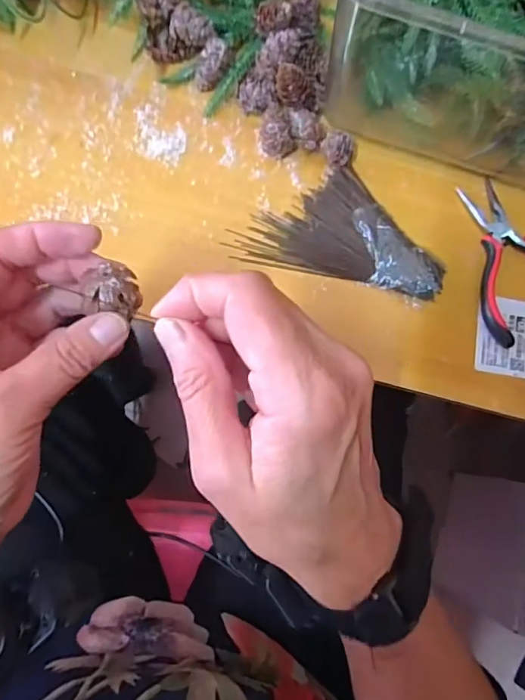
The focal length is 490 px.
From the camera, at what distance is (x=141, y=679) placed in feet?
0.926

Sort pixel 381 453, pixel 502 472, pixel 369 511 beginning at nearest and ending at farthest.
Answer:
pixel 369 511 → pixel 381 453 → pixel 502 472

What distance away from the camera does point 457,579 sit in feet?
2.437

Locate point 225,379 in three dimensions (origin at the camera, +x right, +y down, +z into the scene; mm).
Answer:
(-14, 11, 179)

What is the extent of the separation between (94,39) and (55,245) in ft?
0.883

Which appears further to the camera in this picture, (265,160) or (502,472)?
(502,472)

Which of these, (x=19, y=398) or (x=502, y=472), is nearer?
(x=19, y=398)

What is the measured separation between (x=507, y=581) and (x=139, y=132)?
669mm

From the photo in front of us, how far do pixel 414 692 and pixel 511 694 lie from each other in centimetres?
78.9

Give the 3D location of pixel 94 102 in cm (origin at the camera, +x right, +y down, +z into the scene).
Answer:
(-12.6, -18.6, 36.9)

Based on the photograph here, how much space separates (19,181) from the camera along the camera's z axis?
1.163ft

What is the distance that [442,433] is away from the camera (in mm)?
882

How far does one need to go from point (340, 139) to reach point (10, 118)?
0.793 ft

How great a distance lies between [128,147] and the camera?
0.366 m

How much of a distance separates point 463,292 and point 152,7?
0.987 ft

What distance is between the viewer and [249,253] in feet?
1.191

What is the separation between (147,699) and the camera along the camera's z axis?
0.886ft

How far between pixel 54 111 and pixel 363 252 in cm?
25.1

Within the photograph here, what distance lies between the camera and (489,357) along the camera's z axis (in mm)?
371

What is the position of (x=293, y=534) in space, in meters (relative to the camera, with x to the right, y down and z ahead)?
(0.011, 0.064, 0.170)

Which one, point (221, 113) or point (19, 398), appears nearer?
point (19, 398)

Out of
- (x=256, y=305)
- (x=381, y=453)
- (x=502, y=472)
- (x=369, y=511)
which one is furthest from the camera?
(x=502, y=472)

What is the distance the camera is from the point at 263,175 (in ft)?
1.224
